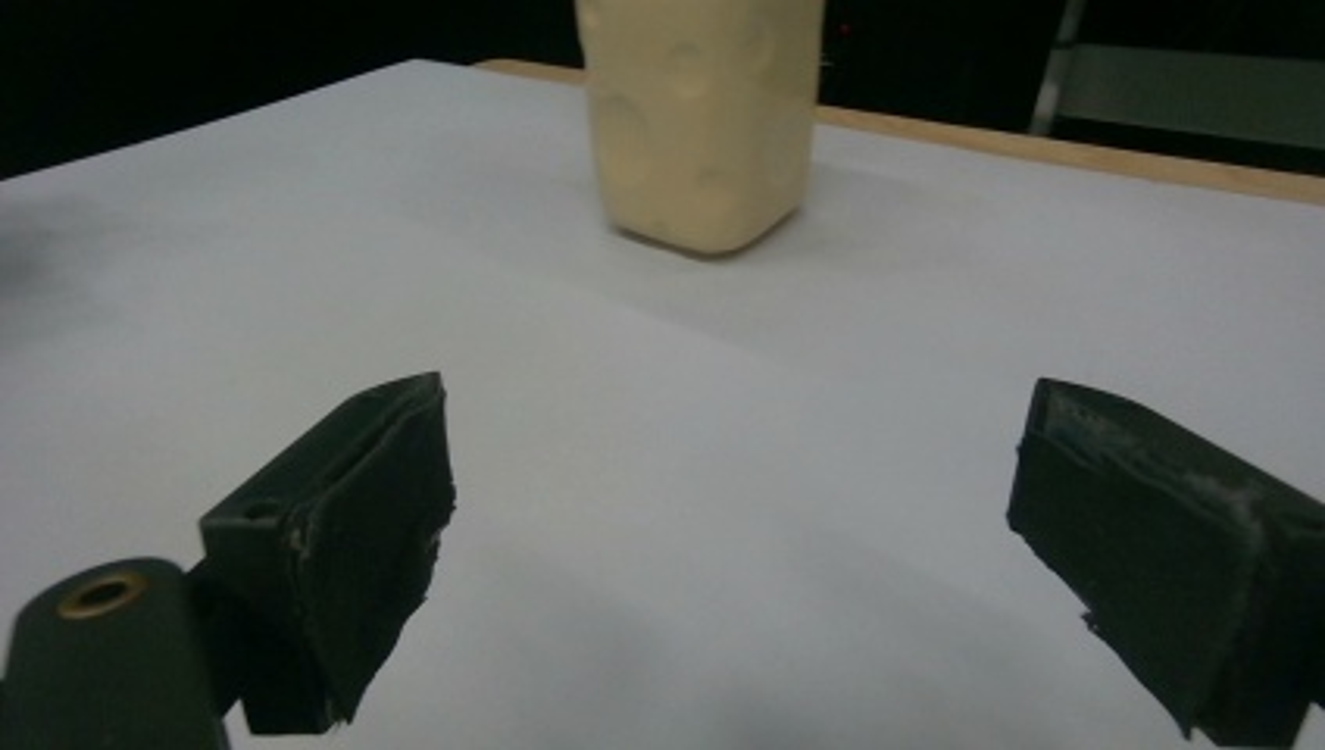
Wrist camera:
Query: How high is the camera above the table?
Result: ~0.152 m.
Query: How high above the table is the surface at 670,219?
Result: ~0.019 m.
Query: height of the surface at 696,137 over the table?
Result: ~0.058 m.
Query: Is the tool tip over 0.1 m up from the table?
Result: No.
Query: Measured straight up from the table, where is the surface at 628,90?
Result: ~0.072 m.
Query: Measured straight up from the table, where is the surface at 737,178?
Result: ~0.041 m.
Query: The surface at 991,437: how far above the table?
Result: ~0.000 m.
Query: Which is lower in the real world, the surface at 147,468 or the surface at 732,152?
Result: The surface at 147,468.
